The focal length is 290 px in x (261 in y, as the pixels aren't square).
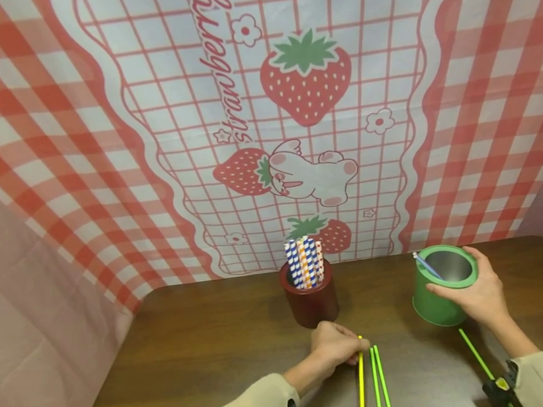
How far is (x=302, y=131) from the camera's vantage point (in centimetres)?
45.0

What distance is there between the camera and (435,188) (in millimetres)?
540

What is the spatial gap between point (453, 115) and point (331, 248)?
1.257ft

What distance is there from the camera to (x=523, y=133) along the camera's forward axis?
1.542 ft

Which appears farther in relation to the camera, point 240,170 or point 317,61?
point 240,170

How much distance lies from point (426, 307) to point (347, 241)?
8.40 inches

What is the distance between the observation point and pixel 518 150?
1.610ft

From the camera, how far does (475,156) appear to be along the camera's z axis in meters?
0.496

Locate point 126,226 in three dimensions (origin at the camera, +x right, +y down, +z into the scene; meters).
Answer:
(-0.293, 0.053, 0.622)

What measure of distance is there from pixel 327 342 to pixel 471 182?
0.430m

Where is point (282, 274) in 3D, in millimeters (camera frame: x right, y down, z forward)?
(22, 150, 549)

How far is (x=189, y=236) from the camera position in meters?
0.643

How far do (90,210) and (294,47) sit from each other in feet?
1.626

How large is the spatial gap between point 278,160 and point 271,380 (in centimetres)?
36.0

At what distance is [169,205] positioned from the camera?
579 millimetres

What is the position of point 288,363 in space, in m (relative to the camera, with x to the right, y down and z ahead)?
(0.033, 0.333, 0.540)

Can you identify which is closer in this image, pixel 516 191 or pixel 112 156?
pixel 516 191

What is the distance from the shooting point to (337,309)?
592mm

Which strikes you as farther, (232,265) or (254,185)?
(232,265)

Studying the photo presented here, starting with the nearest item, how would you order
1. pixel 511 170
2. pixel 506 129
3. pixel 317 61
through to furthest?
pixel 317 61
pixel 506 129
pixel 511 170

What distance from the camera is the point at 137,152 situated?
0.490m

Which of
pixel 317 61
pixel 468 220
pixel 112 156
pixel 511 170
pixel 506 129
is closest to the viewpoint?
pixel 317 61

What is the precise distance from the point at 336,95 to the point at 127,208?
1.477 ft
